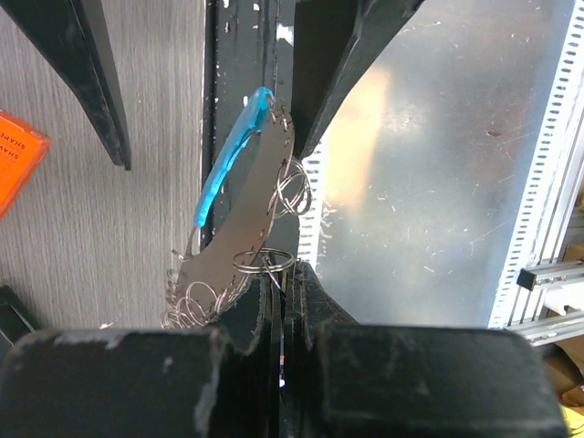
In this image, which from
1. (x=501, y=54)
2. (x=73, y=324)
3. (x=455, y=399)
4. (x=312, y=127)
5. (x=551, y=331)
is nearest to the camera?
(x=455, y=399)

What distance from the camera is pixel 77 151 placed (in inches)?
12.72

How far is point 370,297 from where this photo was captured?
0.493m

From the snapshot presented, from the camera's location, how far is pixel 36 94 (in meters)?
0.300

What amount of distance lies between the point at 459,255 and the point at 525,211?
13.2cm

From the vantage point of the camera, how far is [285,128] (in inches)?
6.02

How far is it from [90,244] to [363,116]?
0.320m

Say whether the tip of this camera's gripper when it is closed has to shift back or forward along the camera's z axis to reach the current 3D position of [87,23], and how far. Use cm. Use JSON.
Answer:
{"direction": "back", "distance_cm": 6.3}

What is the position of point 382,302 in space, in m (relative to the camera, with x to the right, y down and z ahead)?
(0.127, 0.115, 0.504)

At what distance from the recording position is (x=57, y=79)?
0.302m

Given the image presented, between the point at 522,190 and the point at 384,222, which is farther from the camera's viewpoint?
the point at 522,190

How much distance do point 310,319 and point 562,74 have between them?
0.597 metres

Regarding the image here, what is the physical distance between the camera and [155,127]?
0.339 metres

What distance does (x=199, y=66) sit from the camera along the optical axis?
1.107 ft

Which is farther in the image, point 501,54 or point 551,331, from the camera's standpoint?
point 551,331

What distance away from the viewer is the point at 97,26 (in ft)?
0.324

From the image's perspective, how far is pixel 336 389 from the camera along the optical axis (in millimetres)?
34

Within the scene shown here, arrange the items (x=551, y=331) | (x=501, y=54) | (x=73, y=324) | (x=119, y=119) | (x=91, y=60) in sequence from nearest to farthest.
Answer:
(x=91, y=60)
(x=119, y=119)
(x=73, y=324)
(x=501, y=54)
(x=551, y=331)

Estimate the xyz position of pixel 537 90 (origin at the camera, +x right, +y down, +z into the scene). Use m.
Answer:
(0.336, -0.179, 0.486)

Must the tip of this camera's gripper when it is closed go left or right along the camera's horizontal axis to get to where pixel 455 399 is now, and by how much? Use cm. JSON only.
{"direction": "right", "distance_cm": 1.7}

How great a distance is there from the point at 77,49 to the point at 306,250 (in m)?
0.361

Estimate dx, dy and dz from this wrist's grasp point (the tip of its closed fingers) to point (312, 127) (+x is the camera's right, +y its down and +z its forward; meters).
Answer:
(0.011, -0.055, -0.007)

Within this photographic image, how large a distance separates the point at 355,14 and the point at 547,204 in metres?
0.600

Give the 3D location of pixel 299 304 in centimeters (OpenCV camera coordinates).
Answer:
(0.2, 2.2, 9.4)

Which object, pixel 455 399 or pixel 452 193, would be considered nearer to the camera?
pixel 455 399

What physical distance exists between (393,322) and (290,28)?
16.05 inches

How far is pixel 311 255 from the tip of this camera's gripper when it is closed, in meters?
0.293
